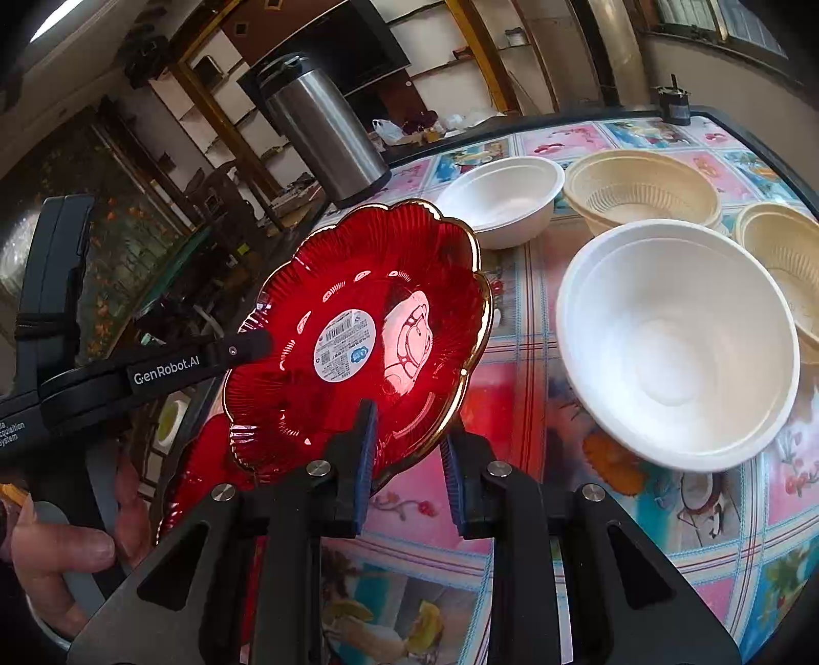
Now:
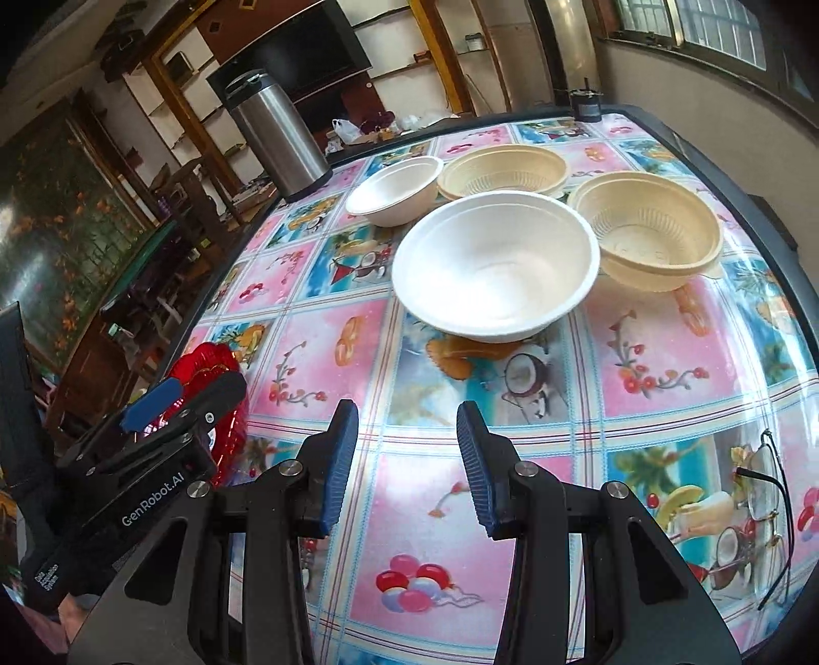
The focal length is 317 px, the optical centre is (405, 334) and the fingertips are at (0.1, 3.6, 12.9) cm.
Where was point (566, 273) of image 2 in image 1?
[745, 343]
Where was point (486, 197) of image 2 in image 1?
[653, 227]
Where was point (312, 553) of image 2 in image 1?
out of view
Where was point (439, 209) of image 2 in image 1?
[597, 239]
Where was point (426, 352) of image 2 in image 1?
[583, 453]
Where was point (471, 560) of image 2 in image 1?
out of view
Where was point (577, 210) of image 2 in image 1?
[752, 255]
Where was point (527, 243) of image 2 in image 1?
[698, 295]
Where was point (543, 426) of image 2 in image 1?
[715, 547]
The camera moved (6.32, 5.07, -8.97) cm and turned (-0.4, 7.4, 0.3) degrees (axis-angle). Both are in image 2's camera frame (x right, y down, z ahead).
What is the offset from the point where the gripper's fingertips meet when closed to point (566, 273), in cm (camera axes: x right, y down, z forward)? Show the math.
Same point in image 1: (745, 343)
Lens distortion: too large to triangulate
Depth by eye ≈ 20.8 cm
Right of the camera ≈ 11.8 cm
Down from the camera ≈ -4.5 cm
Offset = (right, down, depth) - fingertips = (11.8, -4.5, 20.8) - (0.1, 3.6, 12.9) = (11.7, -8.1, 7.9) cm
Would the fingertips close on that exact spot? no
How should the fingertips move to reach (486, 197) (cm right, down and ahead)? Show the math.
Same point in image 1: (653, 227)
Lens distortion: too large to triangulate
Depth by eye ≈ 24.9 cm
Right of the camera ≈ 6.9 cm
Down from the camera ≈ -11.9 cm
Offset = (right, down, depth) - fingertips = (6.9, -11.9, 24.9) - (0.1, 3.6, 12.9) = (6.8, -15.5, 12.0) cm
Would the fingertips close on that exact spot? no
